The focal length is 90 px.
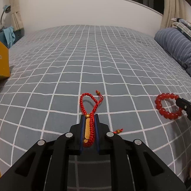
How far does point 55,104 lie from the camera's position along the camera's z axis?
0.141 meters

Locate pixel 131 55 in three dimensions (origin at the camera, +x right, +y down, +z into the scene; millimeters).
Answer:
(162, -174, 350)

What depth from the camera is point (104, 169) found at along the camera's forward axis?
79 mm

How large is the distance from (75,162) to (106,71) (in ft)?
0.671

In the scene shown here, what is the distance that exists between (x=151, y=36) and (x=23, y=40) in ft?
4.382

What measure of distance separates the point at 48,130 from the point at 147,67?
0.359m

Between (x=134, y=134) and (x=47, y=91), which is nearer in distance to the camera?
(x=134, y=134)

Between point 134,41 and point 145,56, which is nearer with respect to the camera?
point 145,56

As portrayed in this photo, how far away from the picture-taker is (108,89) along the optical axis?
177 millimetres

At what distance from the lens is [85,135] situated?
3.58 inches

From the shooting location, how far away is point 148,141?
105 mm

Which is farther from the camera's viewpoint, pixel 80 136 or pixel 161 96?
pixel 161 96

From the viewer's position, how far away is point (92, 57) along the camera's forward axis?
28.8 centimetres

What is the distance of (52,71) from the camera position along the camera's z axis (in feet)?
0.693

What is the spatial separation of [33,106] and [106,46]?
1.311ft

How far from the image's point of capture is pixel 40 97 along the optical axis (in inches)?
5.80

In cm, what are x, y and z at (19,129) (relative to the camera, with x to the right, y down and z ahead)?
(-11.9, 5.4, 9.7)
